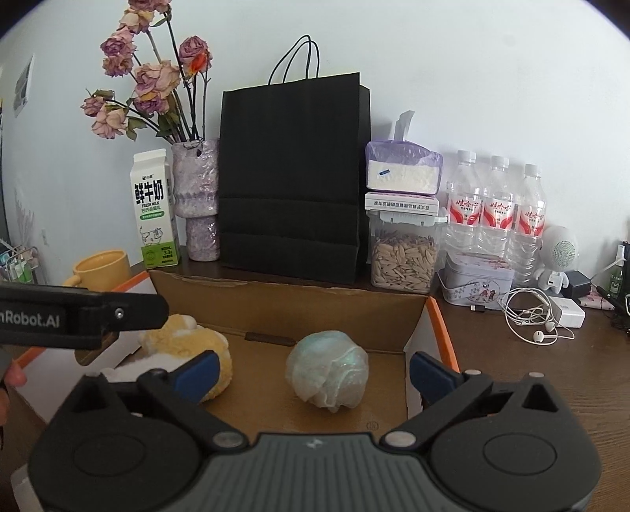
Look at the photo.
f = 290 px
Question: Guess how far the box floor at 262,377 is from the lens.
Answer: 26.1cm

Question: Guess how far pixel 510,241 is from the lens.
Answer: 40.8cm

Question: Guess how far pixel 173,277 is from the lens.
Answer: 31.4cm

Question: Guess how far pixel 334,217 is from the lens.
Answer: 42.7cm

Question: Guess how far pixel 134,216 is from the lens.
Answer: 72.4cm

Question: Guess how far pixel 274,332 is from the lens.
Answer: 31.4cm

